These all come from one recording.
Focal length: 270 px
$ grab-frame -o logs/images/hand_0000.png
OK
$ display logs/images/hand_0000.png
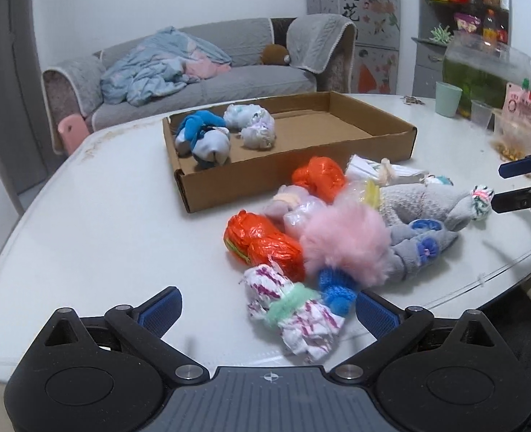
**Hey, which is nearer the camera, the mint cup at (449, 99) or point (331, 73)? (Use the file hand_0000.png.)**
The mint cup at (449, 99).

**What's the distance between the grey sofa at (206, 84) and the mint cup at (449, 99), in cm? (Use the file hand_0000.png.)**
~113.5cm.

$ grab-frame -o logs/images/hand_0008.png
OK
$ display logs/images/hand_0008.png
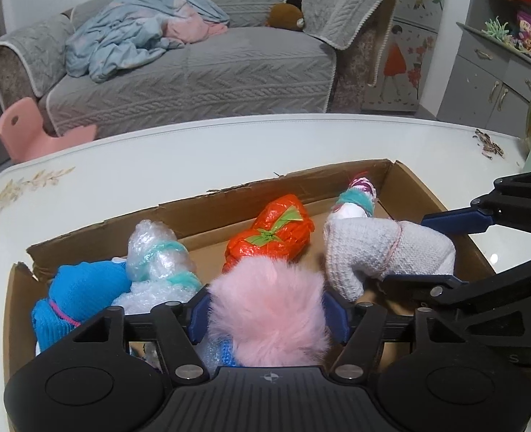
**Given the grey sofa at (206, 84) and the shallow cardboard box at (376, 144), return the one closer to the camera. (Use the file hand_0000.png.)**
The shallow cardboard box.

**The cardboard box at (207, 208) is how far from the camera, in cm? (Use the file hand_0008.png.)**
~19.2cm.

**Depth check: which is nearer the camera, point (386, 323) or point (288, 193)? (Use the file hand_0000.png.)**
Point (386, 323).

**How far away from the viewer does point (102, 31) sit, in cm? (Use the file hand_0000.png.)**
~130.8cm.

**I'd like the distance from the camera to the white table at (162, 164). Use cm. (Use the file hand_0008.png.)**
~28.7cm.

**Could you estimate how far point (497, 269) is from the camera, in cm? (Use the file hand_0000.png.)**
~19.0cm.

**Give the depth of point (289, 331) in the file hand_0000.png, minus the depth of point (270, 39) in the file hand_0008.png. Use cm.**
-83.6cm.

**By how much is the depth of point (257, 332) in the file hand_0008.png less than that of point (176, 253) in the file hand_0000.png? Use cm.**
12.4cm.

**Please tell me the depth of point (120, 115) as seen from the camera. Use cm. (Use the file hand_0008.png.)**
~88.0cm.

